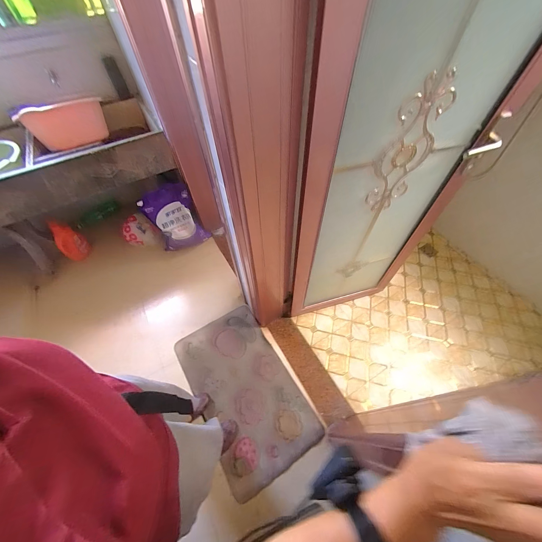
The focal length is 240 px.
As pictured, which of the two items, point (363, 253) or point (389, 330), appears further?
point (389, 330)

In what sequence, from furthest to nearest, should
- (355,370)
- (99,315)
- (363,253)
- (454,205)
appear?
(454,205) → (99,315) → (355,370) → (363,253)

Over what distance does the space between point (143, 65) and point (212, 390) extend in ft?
4.82

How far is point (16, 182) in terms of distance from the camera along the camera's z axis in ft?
3.48

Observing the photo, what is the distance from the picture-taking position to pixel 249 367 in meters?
1.26

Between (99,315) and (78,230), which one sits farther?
(78,230)

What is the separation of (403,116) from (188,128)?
3.348 feet

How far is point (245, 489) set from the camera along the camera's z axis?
1.01 meters

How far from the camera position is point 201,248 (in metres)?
1.69

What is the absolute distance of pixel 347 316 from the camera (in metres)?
1.42

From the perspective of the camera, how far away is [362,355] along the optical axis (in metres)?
1.30

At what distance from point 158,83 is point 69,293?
1436 mm

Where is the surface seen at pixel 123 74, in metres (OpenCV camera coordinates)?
(-0.811, -1.082, 1.321)

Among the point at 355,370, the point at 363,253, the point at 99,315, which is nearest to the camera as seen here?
the point at 363,253

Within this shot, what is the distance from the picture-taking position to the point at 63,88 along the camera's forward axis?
3.902 ft

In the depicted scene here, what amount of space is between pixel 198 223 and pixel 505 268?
6.589 feet

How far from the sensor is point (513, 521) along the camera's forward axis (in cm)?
18.7

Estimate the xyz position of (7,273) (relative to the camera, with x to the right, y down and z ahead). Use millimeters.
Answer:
(-1534, 14, 1397)

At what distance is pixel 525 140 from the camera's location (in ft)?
4.00

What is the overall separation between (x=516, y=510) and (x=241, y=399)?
1.14m

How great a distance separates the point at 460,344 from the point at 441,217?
89.0 centimetres

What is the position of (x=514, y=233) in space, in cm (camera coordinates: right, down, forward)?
(146.8, -22.7, 144.7)

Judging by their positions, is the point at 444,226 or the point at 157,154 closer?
the point at 157,154
